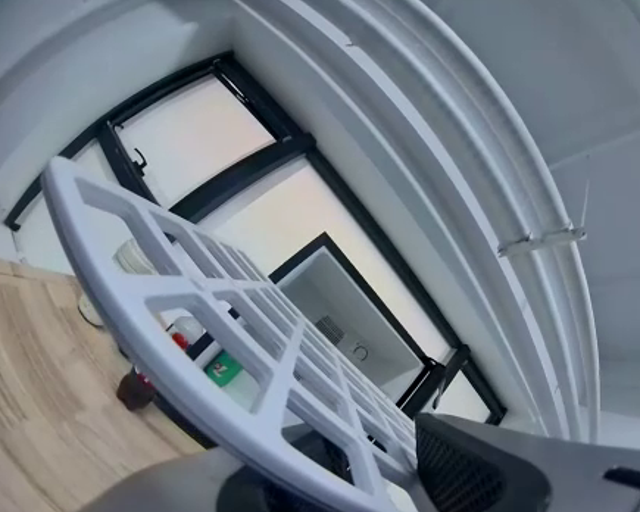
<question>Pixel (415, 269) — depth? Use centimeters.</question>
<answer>121.9cm</answer>
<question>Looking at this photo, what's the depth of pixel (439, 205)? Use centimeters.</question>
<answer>105.2cm</answer>
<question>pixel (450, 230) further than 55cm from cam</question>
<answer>Yes</answer>
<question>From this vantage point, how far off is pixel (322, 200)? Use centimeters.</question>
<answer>126.2cm</answer>
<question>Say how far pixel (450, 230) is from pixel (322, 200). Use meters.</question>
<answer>0.715m</answer>
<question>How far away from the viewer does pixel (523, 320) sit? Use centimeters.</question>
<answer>92.6cm</answer>
